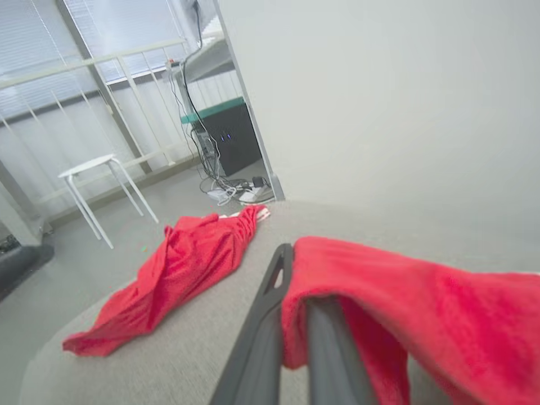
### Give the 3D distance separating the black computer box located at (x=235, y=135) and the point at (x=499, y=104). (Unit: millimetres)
1916

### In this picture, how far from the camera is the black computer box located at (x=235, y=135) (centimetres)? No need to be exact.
222

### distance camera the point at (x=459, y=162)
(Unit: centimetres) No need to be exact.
55

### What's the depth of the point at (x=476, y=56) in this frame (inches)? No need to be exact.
18

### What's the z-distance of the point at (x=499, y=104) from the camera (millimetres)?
452

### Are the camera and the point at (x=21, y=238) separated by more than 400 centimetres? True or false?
False.

